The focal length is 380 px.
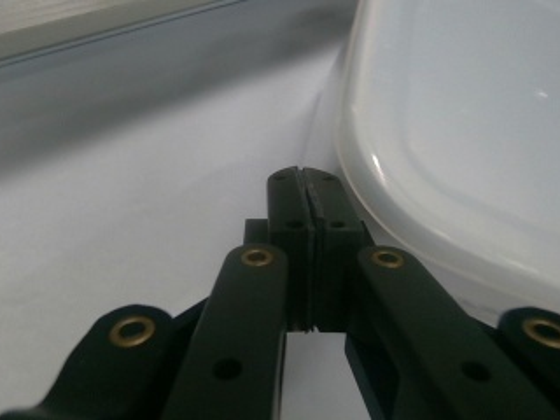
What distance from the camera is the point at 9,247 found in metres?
0.114

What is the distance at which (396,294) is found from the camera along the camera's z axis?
0.067 m

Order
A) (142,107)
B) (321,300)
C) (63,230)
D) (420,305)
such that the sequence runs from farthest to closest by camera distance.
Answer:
1. (142,107)
2. (63,230)
3. (321,300)
4. (420,305)

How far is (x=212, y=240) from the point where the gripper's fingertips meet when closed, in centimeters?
3.9

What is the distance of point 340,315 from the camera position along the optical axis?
0.279ft

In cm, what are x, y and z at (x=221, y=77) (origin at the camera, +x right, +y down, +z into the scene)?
(-2.6, -5.8, 16.7)

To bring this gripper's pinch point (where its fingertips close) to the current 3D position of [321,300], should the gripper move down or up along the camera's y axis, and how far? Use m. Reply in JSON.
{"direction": "down", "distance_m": 0.018}

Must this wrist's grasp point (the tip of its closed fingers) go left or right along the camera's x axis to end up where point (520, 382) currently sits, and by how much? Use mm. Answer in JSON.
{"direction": "right", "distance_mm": 23}

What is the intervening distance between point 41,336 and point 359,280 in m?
0.092

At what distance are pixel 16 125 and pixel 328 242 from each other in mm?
119

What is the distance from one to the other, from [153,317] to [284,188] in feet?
0.188

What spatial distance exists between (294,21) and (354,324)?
0.555ft

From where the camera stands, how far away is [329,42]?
198mm

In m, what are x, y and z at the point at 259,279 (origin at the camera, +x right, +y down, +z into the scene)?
(-0.004, 0.013, 0.072)

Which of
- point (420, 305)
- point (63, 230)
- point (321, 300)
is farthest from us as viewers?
point (63, 230)

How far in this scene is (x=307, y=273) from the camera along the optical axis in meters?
0.085

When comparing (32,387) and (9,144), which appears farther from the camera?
(9,144)

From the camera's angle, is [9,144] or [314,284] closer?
[314,284]

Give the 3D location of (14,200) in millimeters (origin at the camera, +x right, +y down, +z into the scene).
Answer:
(-86, -3, 121)

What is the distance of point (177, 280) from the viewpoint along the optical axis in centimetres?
12.3

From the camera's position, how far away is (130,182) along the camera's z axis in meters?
0.134

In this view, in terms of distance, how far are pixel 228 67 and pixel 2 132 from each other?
3.61 inches

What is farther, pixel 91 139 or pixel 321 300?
pixel 91 139

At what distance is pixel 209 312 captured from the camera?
63 mm

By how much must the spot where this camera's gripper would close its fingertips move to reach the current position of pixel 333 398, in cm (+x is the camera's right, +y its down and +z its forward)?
(0.9, 5.8, 0.8)

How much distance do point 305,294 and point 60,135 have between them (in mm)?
108

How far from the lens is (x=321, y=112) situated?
17.3 centimetres
